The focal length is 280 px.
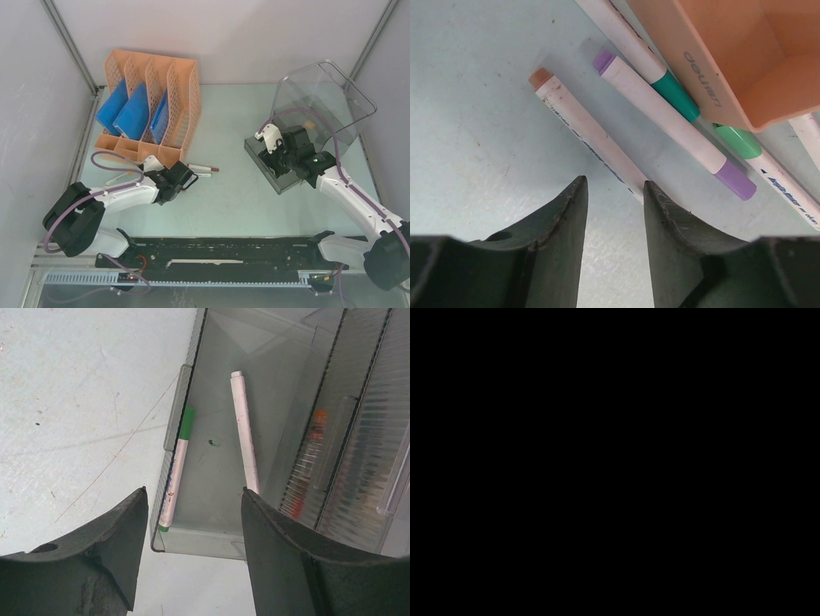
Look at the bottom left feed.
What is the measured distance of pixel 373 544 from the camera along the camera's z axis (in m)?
0.15

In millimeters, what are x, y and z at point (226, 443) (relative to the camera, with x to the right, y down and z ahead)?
(21, -20, 287)

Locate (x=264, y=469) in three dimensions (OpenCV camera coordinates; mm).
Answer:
(65, 9, 302)

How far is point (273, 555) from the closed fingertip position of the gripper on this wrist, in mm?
68

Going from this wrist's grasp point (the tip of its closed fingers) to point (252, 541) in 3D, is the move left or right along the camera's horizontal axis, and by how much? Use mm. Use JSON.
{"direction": "right", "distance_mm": 26}

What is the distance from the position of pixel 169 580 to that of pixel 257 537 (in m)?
0.22

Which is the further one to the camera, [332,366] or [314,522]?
[332,366]

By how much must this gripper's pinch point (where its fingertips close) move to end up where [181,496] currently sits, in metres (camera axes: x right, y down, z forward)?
(-0.018, 0.018, 0.135)

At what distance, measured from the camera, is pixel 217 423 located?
0.923 ft

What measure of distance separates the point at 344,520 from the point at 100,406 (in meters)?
0.22

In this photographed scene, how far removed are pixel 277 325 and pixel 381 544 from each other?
22.6cm

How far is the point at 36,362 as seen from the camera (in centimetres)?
23.3

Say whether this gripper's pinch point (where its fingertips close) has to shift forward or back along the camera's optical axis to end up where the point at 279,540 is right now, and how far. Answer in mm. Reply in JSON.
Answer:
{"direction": "back", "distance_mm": 66}

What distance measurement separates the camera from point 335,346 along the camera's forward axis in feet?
0.76

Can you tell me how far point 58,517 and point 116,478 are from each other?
6.5 cm

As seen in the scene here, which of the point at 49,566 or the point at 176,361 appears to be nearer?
the point at 49,566

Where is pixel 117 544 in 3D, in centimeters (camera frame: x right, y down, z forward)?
(-2.9, 2.7, 8.8)

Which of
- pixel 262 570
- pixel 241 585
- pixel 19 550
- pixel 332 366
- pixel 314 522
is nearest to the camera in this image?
pixel 262 570

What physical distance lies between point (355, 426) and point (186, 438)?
0.14 metres

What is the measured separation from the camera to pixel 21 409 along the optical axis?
23.5 cm

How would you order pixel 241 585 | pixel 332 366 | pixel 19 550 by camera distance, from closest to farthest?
pixel 332 366
pixel 19 550
pixel 241 585

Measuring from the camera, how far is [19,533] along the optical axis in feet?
0.82

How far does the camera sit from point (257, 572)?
11.0cm

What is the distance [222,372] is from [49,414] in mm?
167

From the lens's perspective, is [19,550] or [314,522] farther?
[19,550]

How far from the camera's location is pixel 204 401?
0.901ft

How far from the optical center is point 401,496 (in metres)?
0.14
